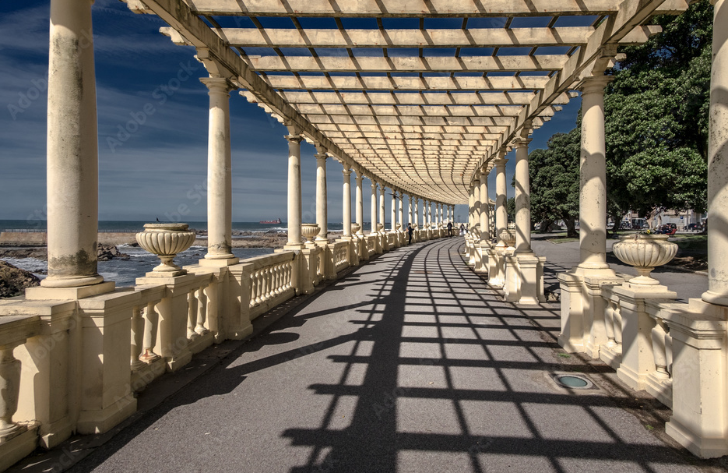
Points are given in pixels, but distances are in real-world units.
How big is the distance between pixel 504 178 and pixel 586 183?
773 centimetres

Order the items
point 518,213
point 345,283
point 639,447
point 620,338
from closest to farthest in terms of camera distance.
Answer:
point 639,447 → point 620,338 → point 518,213 → point 345,283

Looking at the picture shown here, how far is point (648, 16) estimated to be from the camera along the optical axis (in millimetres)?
5779

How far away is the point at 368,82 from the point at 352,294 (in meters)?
5.87

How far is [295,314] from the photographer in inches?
354

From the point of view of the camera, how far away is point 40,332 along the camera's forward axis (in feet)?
11.5

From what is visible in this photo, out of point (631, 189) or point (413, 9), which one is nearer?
point (413, 9)

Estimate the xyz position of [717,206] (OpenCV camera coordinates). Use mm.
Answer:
(3331, -281, 3718)

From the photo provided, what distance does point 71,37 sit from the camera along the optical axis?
385 cm

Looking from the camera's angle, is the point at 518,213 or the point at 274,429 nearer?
the point at 274,429

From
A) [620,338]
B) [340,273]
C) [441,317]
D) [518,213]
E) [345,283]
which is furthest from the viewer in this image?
[340,273]

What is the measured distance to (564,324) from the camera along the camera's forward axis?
677 cm

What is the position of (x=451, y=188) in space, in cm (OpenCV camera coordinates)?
(783, -432, 3469)

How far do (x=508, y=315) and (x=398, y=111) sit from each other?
21.4 feet

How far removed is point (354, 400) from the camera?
4.59 meters

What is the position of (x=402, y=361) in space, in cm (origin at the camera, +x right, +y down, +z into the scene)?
(59, 188, 590)

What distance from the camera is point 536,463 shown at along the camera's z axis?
3396mm

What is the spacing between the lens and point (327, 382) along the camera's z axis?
5.07 m

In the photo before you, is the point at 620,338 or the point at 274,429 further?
the point at 620,338

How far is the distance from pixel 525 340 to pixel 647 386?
7.73 feet

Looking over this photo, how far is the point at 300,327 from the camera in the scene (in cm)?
782

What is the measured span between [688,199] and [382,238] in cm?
1733

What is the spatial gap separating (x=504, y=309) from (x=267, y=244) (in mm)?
60453
